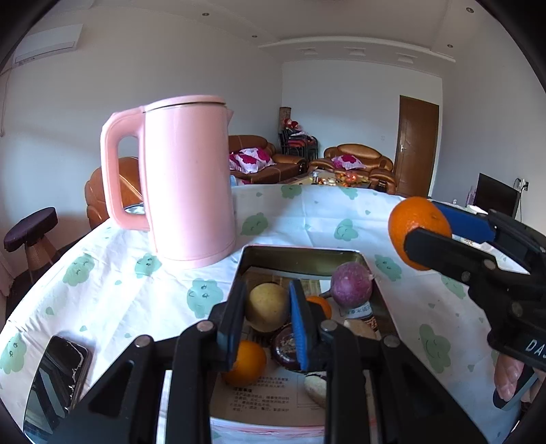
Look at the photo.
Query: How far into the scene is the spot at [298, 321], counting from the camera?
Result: 8.4 cm.
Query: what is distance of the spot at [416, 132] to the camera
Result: 298.2 cm.
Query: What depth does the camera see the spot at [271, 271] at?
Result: 26.7 cm.
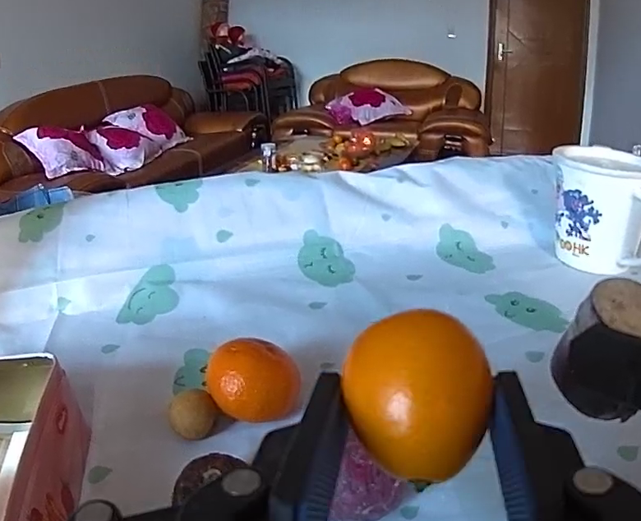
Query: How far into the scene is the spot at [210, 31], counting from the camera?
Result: 405.0 cm.
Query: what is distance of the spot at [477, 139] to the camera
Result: 322.6 cm.
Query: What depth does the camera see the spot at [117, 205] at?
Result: 41.7 cm.
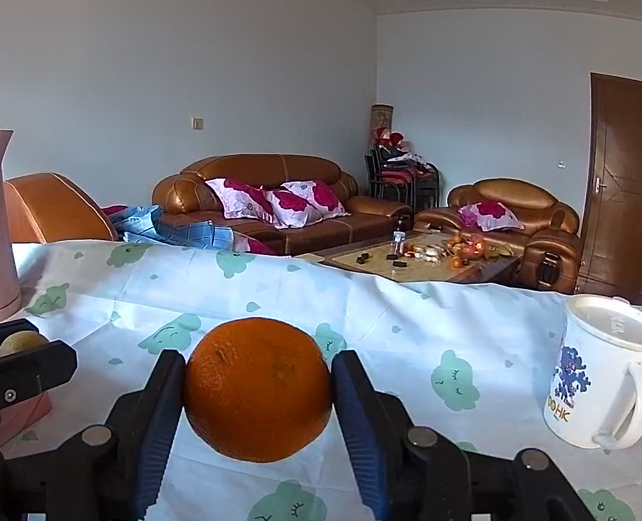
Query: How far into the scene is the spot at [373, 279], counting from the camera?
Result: 40.7 cm.
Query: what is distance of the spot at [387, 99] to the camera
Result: 447.3 cm.
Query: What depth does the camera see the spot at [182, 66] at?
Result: 258.6 cm.
